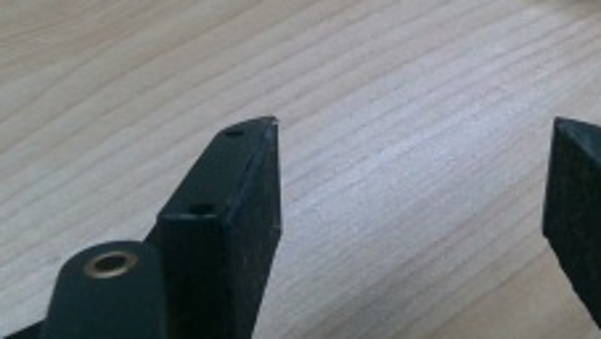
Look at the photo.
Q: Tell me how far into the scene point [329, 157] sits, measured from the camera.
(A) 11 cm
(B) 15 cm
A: B
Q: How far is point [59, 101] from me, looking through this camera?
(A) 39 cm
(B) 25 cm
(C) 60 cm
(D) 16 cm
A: D
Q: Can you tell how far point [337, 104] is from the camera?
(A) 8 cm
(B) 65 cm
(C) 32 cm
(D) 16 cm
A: D
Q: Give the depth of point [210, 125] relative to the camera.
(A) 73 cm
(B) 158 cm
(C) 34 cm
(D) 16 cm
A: D
